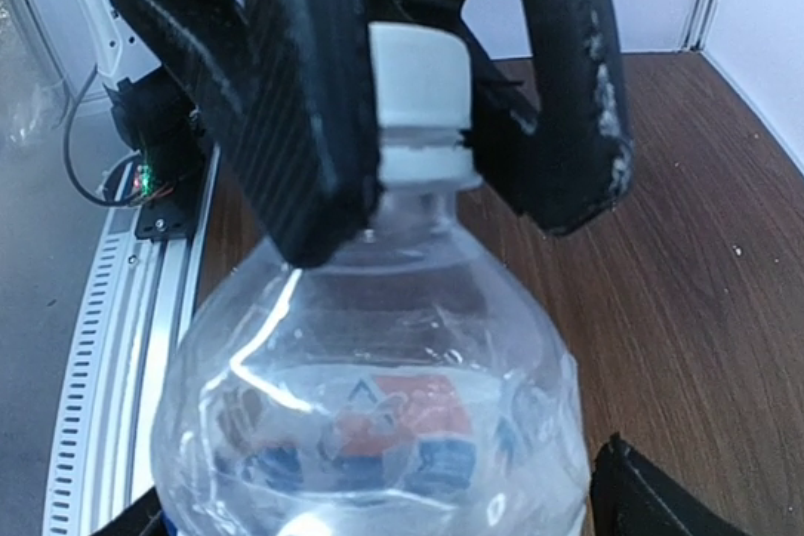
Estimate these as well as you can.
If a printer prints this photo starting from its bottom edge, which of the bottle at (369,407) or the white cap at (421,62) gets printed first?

the bottle

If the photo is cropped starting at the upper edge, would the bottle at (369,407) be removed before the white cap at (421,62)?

no

